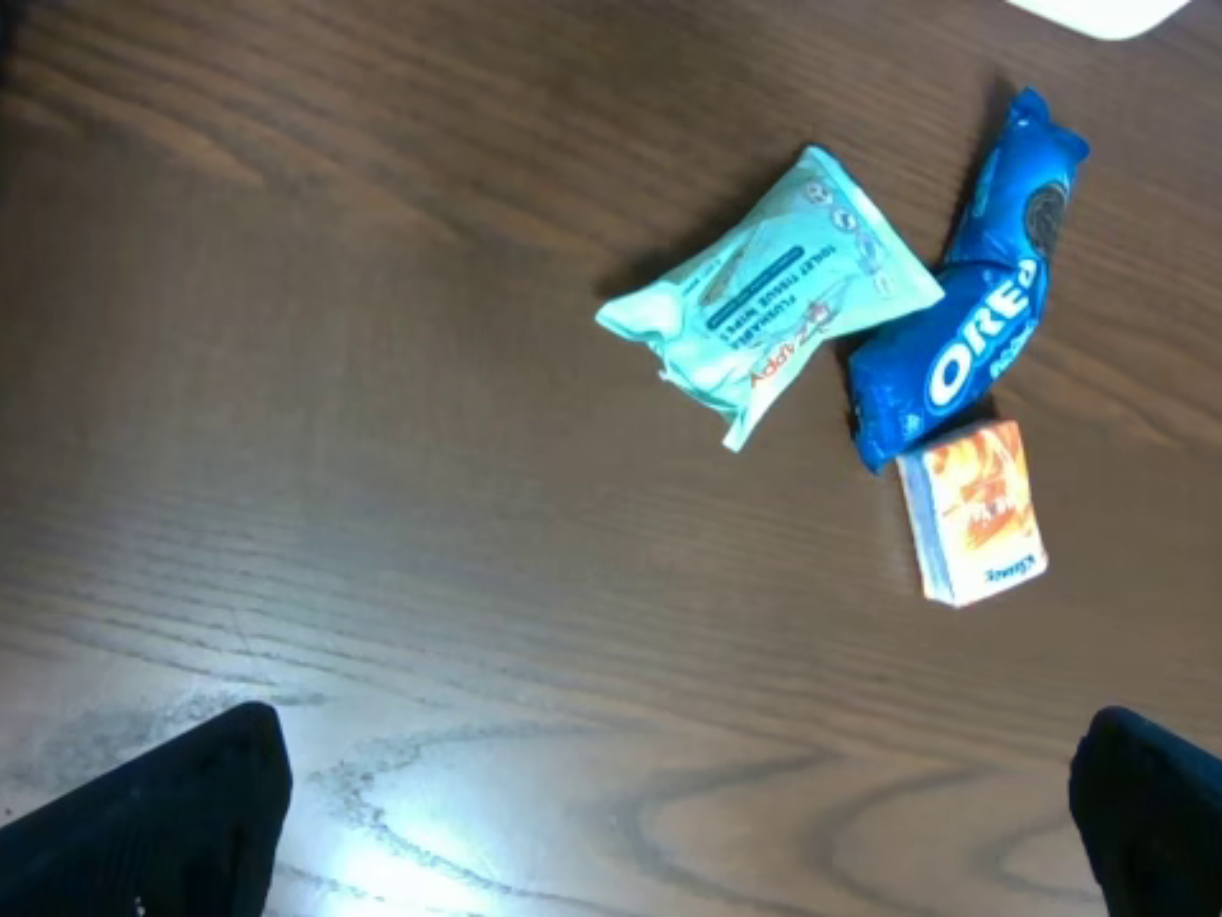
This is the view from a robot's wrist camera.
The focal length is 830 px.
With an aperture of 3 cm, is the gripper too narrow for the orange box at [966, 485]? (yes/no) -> yes
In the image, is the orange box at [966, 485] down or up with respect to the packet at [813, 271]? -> down
